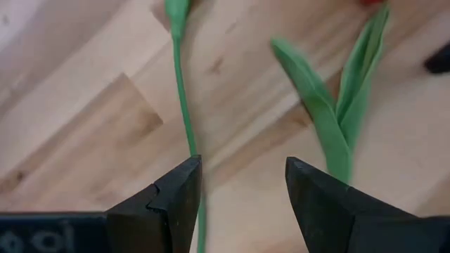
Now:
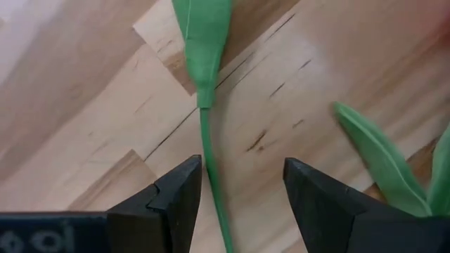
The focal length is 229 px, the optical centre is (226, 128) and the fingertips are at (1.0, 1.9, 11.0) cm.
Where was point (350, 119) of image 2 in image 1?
[284, 52]
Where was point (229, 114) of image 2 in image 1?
[195, 48]
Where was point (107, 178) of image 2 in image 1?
[103, 95]
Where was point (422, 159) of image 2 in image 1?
[336, 80]
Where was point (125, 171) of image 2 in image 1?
[116, 90]
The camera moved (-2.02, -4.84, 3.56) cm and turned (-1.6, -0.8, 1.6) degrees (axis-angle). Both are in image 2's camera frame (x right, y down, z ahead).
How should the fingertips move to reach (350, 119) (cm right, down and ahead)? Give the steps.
In image 1: (284, 52)
Lens distortion: small
Without the rotation = (284, 52) rotated by (1.6, 0.8, -1.6) degrees = (286, 43)
Disparity in y = 43 - 119 = -76 px
Pixels from centre = 43 - 128 = -85 px
Depth = (focal length · move down - pixels from centre · move ahead) / disparity = (229 · (-4.84) - (-85) · 3.56) / (-76) = (-1108.36 - (-302.6)) / (-76) = -805.76 / (-76) = 10.6 cm
Right of the camera = (x - centre x) · depth / focal length = (350 - 226) · 10.6 / 229 = 5.7 cm
Down from the camera = (y - centre y) · depth / focal length = (119 - 128) · 10.6 / 229 = -0.4 cm
From the fingertips = (right, down, depth) - fingertips = (5.7, -0.4, 10.6) - (1.0, 1.9, 11.0) = (4.7, -2.3, -0.4) cm
Would the fingertips close on that exact spot? no
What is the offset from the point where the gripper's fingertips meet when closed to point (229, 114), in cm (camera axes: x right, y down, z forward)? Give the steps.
In image 1: (195, 48)
Lens distortion: small
Without the rotation = (195, 48) rotated by (1.6, 0.8, -1.6) degrees = (196, 42)
Disparity in y = 42 - 114 = -72 px
Pixels from centre = 42 - 128 = -86 px
Depth = (focal length · move down - pixels from centre · move ahead) / disparity = (229 · (-4.84) - (-86) · 3.56) / (-72) = (-1108.36 - (-306.16)) / (-72) = -802.2 / (-72) = 11.1 cm
Right of the camera = (x - centre x) · depth / focal length = (229 - 226) · 11.1 / 229 = 0.1 cm
Down from the camera = (y - centre y) · depth / focal length = (114 - 128) · 11.1 / 229 = -0.7 cm
From the fingertips = (right, down, depth) - fingertips = (0.1, -0.7, 11.1) - (1.0, 1.9, 11.0) = (-0.9, -2.6, 0.1) cm
Would the fingertips close on that exact spot? no
